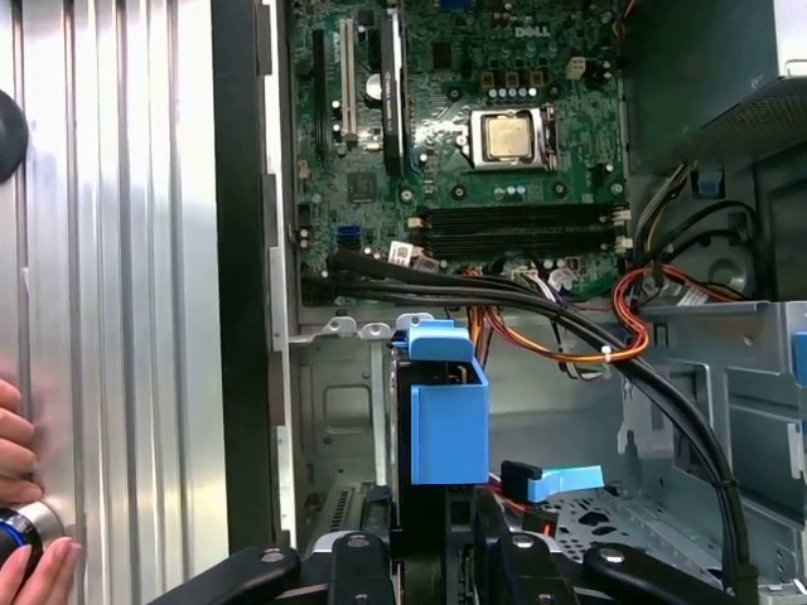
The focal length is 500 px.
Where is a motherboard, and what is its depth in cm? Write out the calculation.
Location: (458, 126)
Opposite edges: (296, 148), (622, 148)
Size in the image = 622 - 296 = 326 px
Physical size: about 24.2 cm
Depth = focal length * physical size / size in the image = 500 * 24.2 / 326 = 37.1 cm
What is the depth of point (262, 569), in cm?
9.8
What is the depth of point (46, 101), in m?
0.381
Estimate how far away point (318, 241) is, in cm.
36.2
